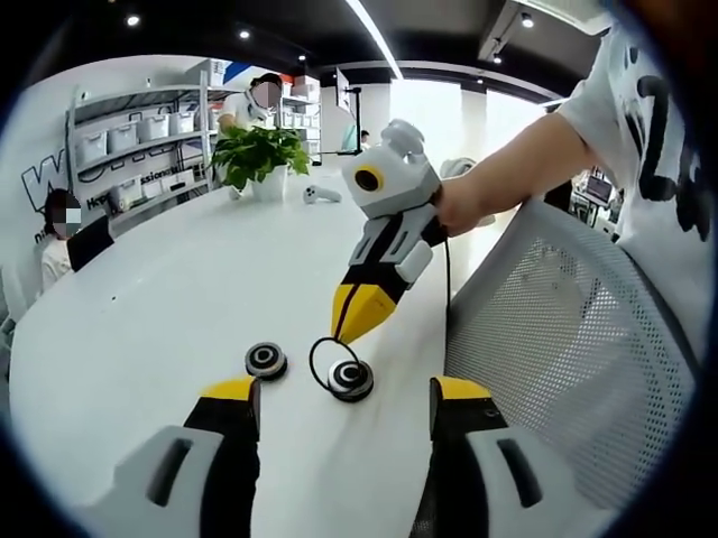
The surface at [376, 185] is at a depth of 19.5 cm.
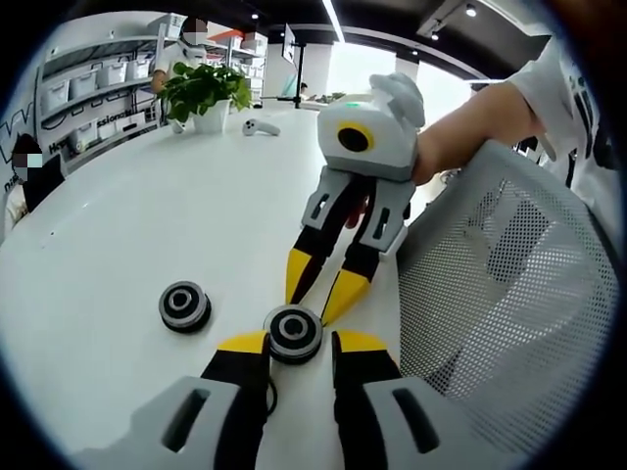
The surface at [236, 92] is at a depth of 56.1 cm.
